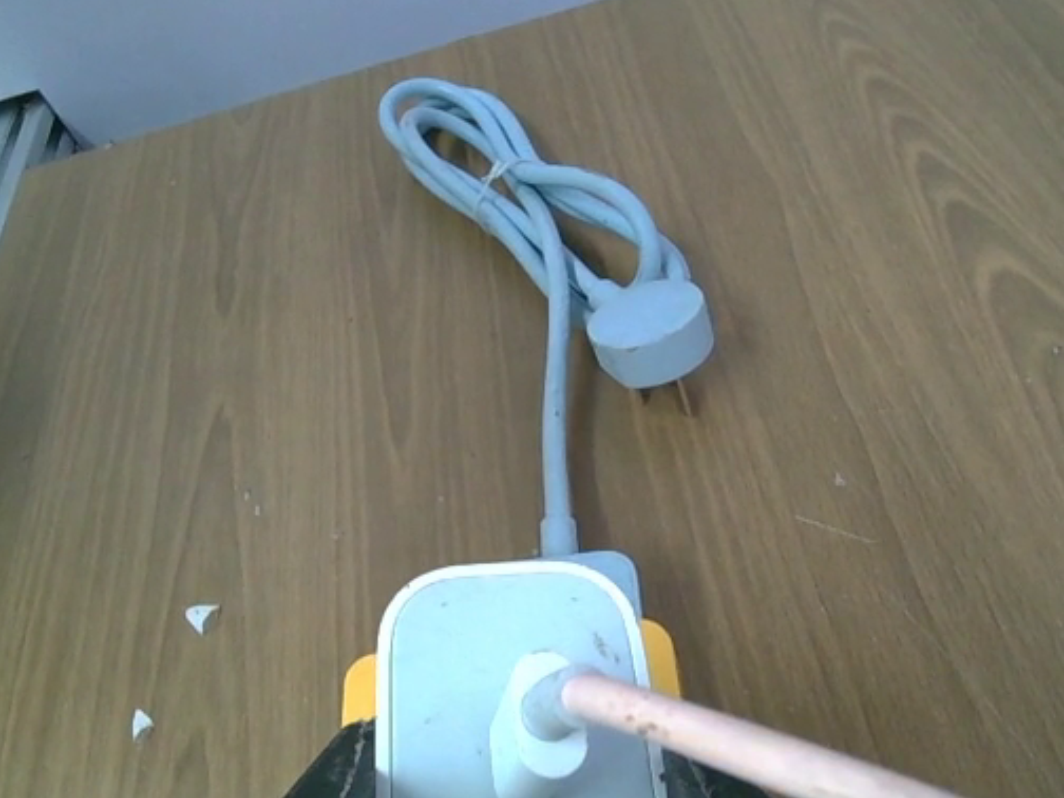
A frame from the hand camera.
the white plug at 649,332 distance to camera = 23.8 centimeters
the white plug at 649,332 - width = 3.5 centimeters
